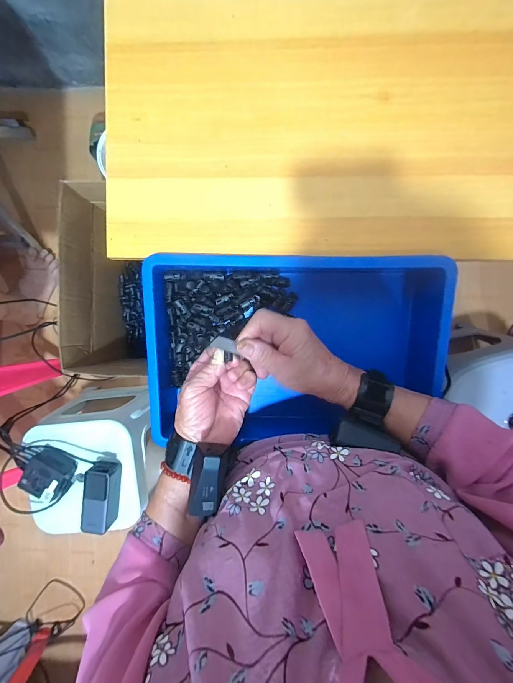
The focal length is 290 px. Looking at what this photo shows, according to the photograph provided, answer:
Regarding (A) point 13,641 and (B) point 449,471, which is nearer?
(B) point 449,471

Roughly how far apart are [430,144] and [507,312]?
2.714ft

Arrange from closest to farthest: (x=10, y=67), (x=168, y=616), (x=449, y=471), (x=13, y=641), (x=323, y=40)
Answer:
(x=168, y=616) < (x=449, y=471) < (x=323, y=40) < (x=10, y=67) < (x=13, y=641)

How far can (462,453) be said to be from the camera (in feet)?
0.965

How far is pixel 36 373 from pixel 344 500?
854mm

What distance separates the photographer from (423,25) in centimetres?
32.8

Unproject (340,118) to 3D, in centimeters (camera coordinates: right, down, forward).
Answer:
(9.6, -25.6, 33.6)

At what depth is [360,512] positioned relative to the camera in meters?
0.242

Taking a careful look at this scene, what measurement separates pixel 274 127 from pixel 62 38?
85.9 cm

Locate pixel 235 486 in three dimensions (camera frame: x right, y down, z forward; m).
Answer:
(-0.021, 0.149, 0.302)

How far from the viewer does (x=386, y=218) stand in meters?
0.348

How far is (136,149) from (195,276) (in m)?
0.161

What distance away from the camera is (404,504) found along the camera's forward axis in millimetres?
239

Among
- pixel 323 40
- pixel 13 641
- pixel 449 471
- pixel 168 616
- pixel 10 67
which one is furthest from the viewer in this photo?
pixel 13 641

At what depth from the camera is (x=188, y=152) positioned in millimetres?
351

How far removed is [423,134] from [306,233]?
172mm

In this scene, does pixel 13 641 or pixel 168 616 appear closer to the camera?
pixel 168 616

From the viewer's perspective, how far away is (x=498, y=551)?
0.206 meters

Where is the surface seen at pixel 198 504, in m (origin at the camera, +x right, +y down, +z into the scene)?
(-0.057, 0.161, 0.289)

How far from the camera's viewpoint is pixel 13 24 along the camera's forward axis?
693mm

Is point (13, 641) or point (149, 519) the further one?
point (13, 641)

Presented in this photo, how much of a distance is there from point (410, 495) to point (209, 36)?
0.526 m

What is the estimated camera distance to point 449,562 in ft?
0.649
